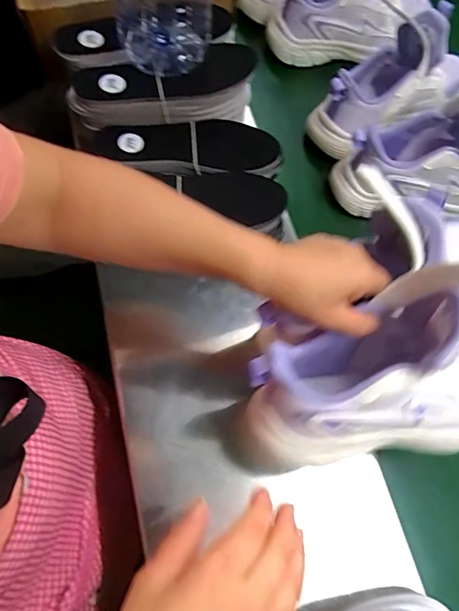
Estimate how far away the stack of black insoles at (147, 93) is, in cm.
51.2
